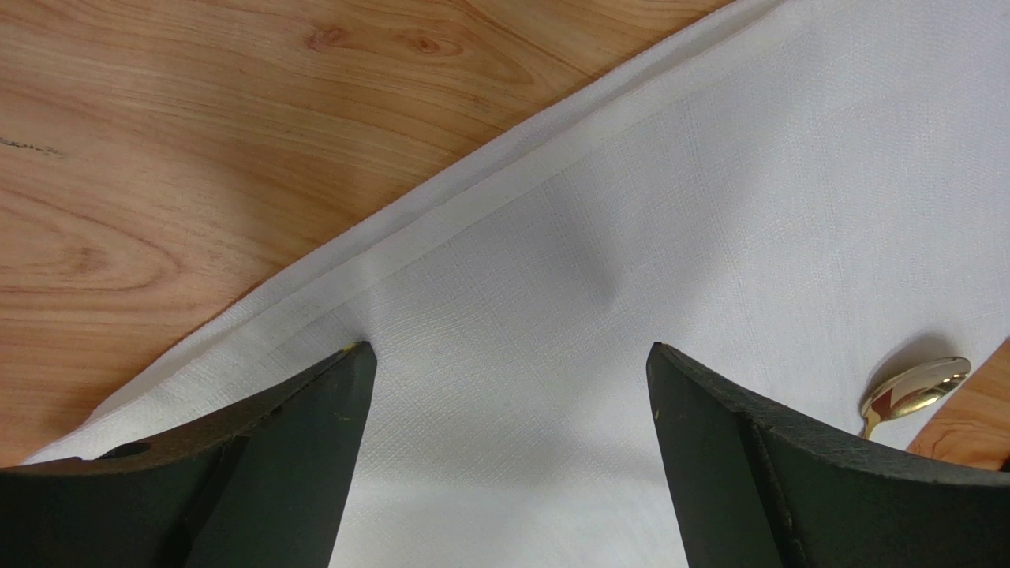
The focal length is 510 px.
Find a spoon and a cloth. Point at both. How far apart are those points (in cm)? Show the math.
Spoon: at (913, 389), depth ≈ 22.2 cm
Cloth: at (742, 210), depth ≈ 16.2 cm
Difference across the image ≈ 12.4 cm
Depth difference = 22.2 - 16.2 = 6.0 cm
Straight-line distance = √(difference across the image² + depth difference²) = √(12.4² + 6.0²) = 13.8 cm
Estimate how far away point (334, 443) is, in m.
0.12
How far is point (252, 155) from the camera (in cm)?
11.9
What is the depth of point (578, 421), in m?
0.19
